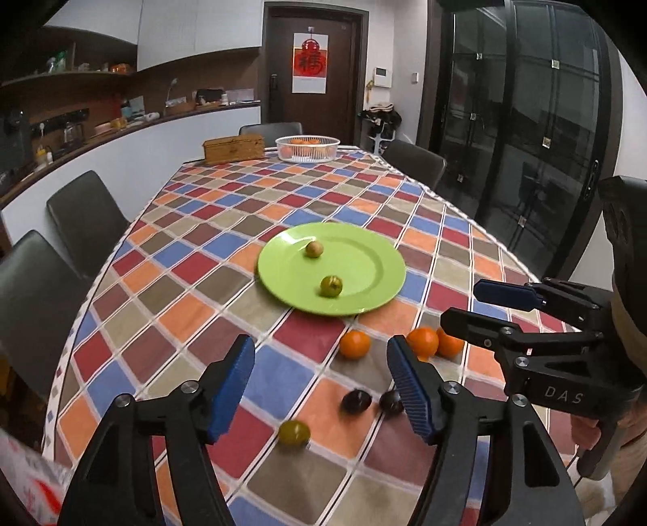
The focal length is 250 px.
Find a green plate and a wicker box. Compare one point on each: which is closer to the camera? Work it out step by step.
Green plate: at (371, 271), depth: about 37.6 cm
Wicker box: at (221, 150), depth: about 85.3 cm
Compare the depths: 37.6 < 85.3
Answer: green plate
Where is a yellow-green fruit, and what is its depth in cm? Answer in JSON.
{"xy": [331, 285], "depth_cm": 31.6}
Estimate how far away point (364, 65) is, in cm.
169.6
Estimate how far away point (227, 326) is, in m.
0.290
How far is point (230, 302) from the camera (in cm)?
32.2
